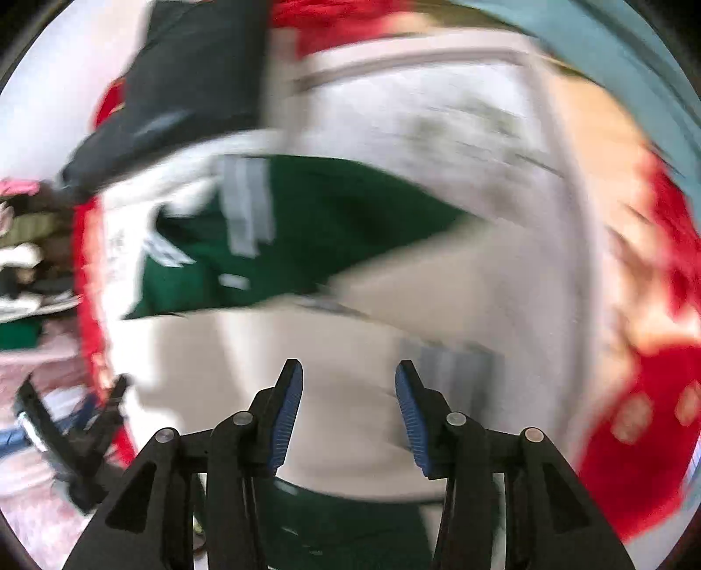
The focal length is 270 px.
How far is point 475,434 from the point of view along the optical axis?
0.064 metres

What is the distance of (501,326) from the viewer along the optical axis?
17.7 centimetres

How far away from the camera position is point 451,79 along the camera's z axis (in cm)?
16.8

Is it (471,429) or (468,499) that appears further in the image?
(471,429)

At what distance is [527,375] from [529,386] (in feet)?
0.033

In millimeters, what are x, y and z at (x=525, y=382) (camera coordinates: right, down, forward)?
(137, 74, 172)

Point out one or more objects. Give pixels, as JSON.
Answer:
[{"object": "green jacket", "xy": [315, 228]}]

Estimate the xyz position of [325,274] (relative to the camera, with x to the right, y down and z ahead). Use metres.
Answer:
(-0.019, -0.011, 0.189)

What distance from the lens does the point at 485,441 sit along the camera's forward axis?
0.199ft

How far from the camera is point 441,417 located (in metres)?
0.076

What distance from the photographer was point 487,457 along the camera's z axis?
5.5cm

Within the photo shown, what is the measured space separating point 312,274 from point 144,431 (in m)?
0.500

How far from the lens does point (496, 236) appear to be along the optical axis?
6.81 inches

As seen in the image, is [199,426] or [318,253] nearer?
[318,253]

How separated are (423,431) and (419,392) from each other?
2.1cm

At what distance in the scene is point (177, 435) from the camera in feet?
0.194

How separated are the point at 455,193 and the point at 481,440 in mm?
167

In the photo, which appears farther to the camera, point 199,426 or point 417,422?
point 199,426
